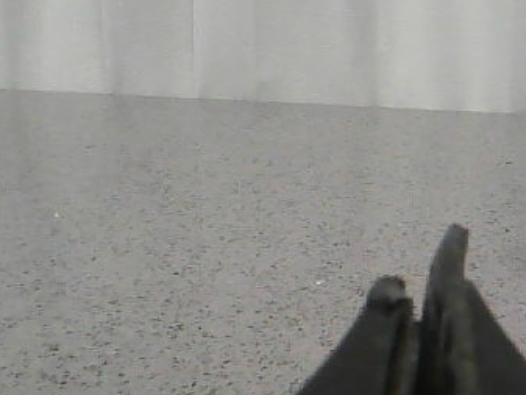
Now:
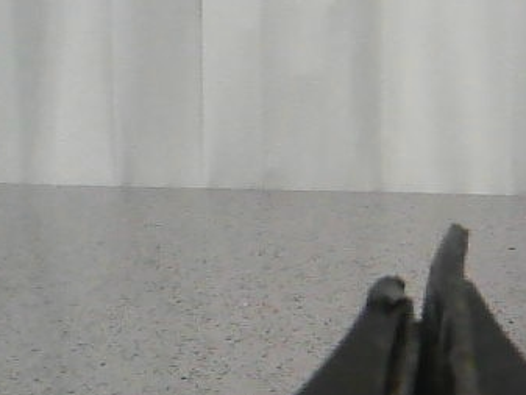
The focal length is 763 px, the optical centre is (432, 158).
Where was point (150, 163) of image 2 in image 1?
[140, 71]
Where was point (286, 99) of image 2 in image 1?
[280, 8]
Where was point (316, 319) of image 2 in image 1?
[310, 223]
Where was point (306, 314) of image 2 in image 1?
[300, 218]
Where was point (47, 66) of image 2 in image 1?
out of view
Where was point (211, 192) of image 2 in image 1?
[203, 103]
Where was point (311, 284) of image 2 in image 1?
[305, 191]
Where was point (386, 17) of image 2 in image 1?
out of view
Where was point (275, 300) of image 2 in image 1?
[269, 205]
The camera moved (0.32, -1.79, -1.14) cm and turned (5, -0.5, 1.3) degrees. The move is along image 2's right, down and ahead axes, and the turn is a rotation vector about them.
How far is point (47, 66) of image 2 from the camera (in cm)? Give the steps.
In image 1: out of view, so can't triangulate
Depth ≈ 77.6 cm
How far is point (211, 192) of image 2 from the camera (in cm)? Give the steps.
In image 1: (203, 103)
Lens distortion: small
With the camera's turn undone = (203, 103) rotated by (-5, 0.5, -1.3) degrees = (210, 175)
Disparity in y = 175 − 192 = -17 px
Pixels from centre = 175 − 158 = 17 px
Depth = (focal length × move down − pixels from centre × move ahead) ÷ disparity = (763 × (-1.79) − 17 × (-1.14)) ÷ (-17) = (-1365.77 − (-19.38)) ÷ (-17) = -1346.39 ÷ (-17) = 79.2 cm
